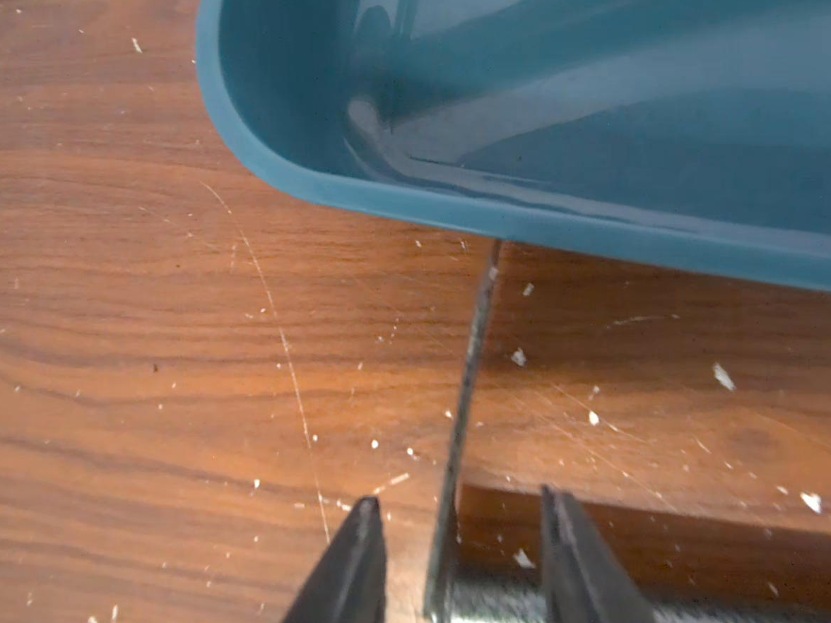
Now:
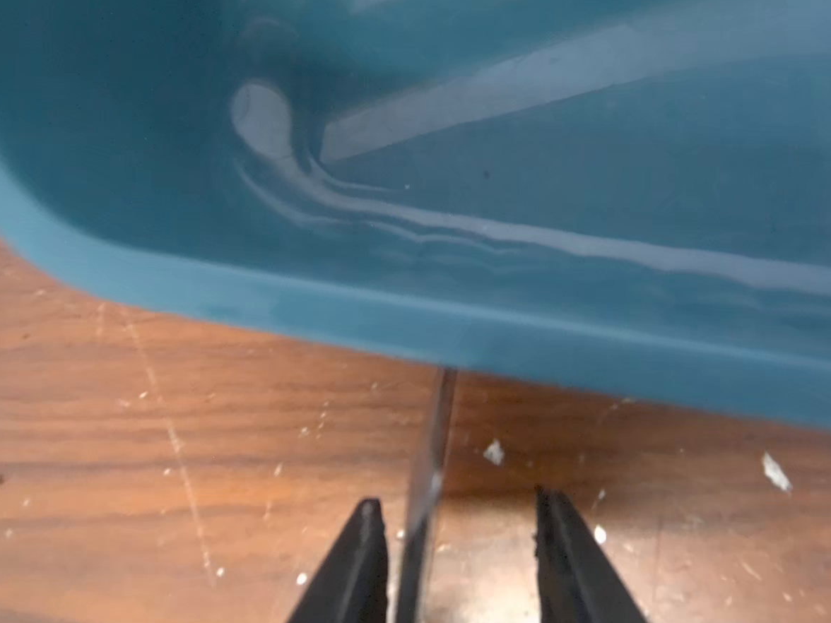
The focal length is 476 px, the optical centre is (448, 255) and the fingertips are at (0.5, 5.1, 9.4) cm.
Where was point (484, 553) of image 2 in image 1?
[508, 428]
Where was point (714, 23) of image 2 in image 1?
[693, 56]
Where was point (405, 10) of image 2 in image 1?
[461, 38]
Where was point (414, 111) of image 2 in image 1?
[469, 113]
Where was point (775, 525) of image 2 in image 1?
[721, 414]
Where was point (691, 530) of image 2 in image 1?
[660, 416]
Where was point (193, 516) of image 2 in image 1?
[296, 398]
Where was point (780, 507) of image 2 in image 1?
[726, 401]
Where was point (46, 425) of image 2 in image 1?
[191, 330]
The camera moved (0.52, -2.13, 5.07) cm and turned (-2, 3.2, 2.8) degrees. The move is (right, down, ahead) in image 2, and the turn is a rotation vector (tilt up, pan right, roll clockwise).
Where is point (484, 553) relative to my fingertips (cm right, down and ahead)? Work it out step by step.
Same point in image 1: (508, 428)
Lens distortion: small
Corrected for the turn = (508, 428) rotated by (2, -3.2, -2.8) degrees = (488, 406)
Disparity in y = 406 - 553 = -147 px
Pixels from centre = 406 - 255 = 151 px
Depth = (focal length × move down - pixels from centre × move ahead) / disparity = (476 × (-2.13) - 151 × 5.07) / (-147) = (-1013.88 - 765.57) / (-147) = -1779.45 / (-147) = 12.1 cm
Right of the camera ≈ 0.9 cm
Down from the camera ≈ 7.1 cm
Offset = (right, down, depth) - fingertips = (0.9, 7.1, 12.1) - (0.5, 5.1, 9.4) = (0.4, 2.0, 2.7) cm
Between the fingers? no
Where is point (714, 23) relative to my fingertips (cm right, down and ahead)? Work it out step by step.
Same point in image 1: (693, 56)
Lens distortion: small
Corrected for the turn = (693, 56) rotated by (2, -3.2, -2.8) degrees = (654, 31)
Disparity in x = 654 - 714 = -60 px
Pixels from centre = 654 - 448 = 206 px
Depth = (focal length × move right - pixels from centre × move ahead) / disparity = (476 × 0.52 - 206 × 5.07) / (-60) = (247.52 - 1044.42) / (-60) = -796.9 / (-60) = 13.3 cm
Right of the camera ≈ 7.4 cm
Down from the camera ≈ -6.0 cm
Offset = (right, down, depth) - fingertips = (7.4, -6.0, 13.3) - (0.5, 5.1, 9.4) = (6.9, -11.1, 3.9) cm
Between the fingers? no
